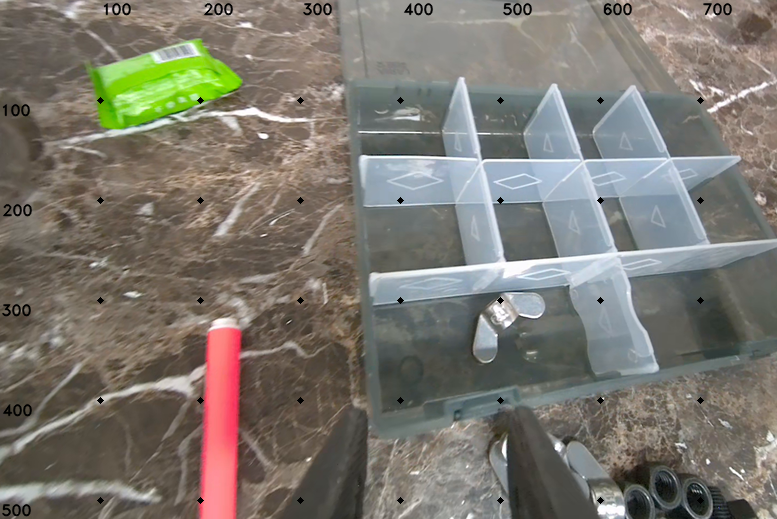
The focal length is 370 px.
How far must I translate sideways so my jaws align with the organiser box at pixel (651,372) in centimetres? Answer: right by 11.7 cm
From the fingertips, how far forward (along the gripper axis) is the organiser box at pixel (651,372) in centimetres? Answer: 8.0 cm
